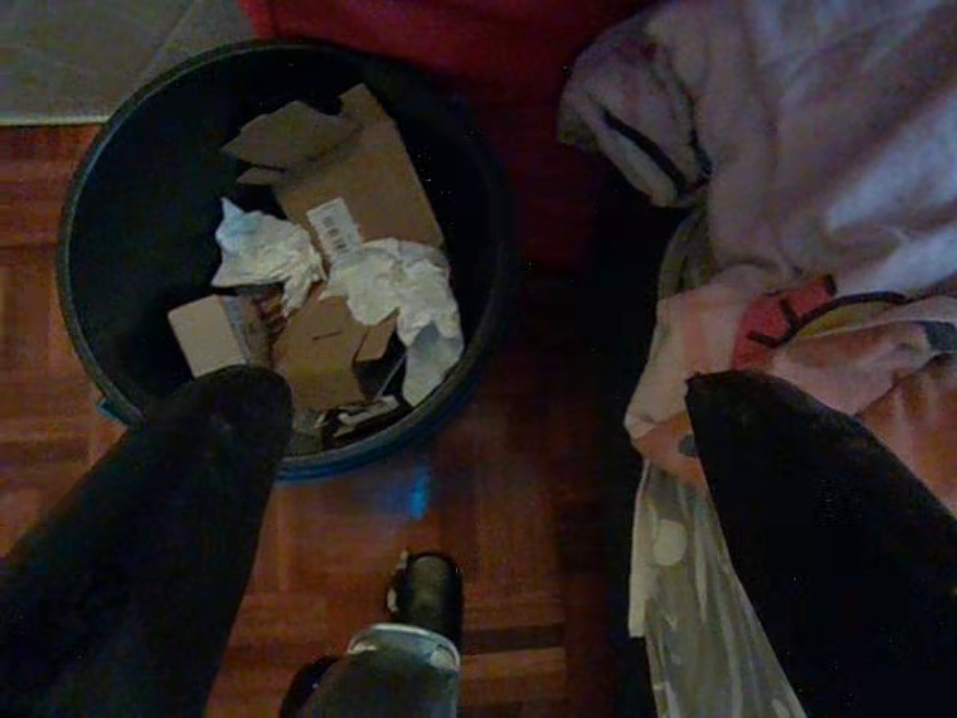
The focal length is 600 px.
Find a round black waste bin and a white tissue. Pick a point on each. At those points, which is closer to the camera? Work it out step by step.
Round black waste bin: pixel (141, 216), depth: about 44.2 cm
White tissue: pixel (266, 250), depth: about 51.7 cm
Compare the depths: 44.2 < 51.7
Closer to the camera: round black waste bin
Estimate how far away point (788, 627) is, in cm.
7.7
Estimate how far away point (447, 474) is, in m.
0.653
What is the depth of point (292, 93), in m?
0.447
